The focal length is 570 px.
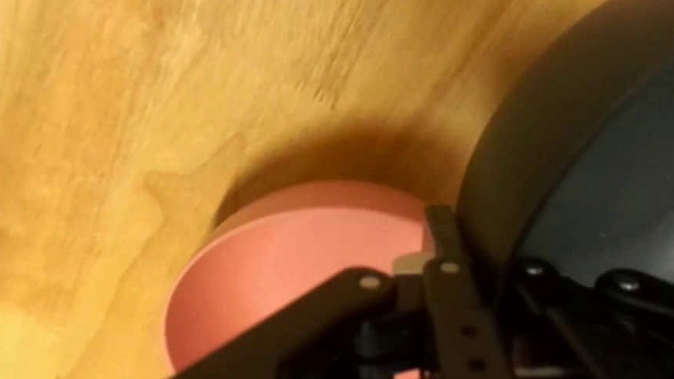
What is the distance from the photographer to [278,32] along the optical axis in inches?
10.42

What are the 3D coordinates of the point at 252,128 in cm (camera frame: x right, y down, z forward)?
(-4.3, -3.1, 29.1)

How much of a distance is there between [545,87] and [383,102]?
15.6cm

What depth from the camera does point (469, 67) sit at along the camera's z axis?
268 mm

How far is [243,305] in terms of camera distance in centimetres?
33.1

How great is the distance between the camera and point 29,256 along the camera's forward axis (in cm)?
34.5

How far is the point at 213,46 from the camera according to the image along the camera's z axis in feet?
0.89

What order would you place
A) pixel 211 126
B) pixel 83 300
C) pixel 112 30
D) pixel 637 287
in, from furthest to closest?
1. pixel 83 300
2. pixel 211 126
3. pixel 112 30
4. pixel 637 287

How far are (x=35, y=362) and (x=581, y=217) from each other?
0.37 m

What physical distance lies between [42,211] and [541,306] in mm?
298

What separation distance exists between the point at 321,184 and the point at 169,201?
100mm

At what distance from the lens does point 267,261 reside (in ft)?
1.06

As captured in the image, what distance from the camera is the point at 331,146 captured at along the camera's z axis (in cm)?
29.4

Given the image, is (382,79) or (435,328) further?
(382,79)

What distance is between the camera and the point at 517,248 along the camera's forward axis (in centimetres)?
11.6

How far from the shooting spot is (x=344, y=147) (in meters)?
0.29

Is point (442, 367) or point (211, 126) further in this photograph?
point (211, 126)

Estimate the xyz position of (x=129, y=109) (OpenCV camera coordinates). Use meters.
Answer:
(-0.104, -0.040, 0.290)

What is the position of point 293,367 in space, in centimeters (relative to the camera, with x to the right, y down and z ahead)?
(-0.7, 3.0, 9.7)

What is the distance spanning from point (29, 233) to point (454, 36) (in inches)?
10.35

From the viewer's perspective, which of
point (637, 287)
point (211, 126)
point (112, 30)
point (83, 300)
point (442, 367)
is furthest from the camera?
point (83, 300)

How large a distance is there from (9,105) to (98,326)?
0.507ft

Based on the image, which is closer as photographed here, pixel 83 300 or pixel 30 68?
pixel 30 68
